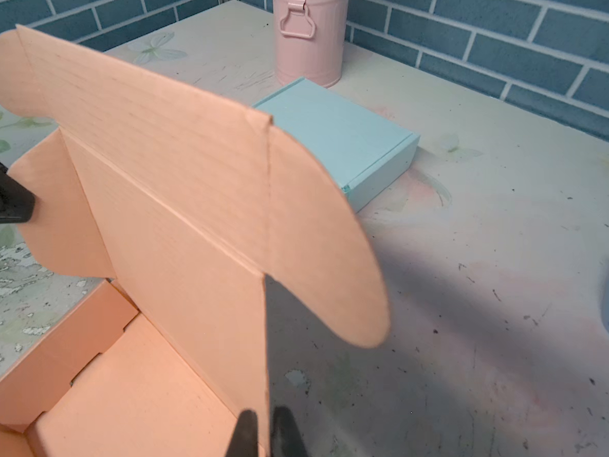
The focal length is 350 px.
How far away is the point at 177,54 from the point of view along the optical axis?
54.1cm

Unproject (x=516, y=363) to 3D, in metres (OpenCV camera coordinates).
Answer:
(0.142, 0.086, 0.260)

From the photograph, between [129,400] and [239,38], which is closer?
[129,400]

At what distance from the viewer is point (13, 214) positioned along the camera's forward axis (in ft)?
0.532

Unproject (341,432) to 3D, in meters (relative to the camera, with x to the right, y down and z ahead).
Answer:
(0.022, 0.120, 0.223)

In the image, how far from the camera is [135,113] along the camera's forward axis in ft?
0.322

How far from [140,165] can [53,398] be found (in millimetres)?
193

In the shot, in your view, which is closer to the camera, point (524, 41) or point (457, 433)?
point (457, 433)

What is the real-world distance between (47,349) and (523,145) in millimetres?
472

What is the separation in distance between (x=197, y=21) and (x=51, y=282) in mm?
532

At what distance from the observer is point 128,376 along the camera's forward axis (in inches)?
8.80

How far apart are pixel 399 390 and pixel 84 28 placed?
2.291 ft

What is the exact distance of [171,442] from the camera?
0.204 metres

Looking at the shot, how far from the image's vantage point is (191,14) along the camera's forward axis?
2.314ft

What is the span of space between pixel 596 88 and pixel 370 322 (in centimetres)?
49.6

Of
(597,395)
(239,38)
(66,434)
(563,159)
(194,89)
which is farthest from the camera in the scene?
(239,38)

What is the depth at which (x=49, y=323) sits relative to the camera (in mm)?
254

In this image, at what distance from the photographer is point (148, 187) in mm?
114

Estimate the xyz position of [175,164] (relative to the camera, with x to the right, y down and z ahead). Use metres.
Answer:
(-0.037, -0.017, 0.096)

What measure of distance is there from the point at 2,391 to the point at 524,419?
320mm

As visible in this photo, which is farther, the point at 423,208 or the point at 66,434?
the point at 423,208

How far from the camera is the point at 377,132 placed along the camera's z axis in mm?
346

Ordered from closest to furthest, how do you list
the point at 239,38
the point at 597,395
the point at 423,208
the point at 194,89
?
the point at 194,89 < the point at 597,395 < the point at 423,208 < the point at 239,38
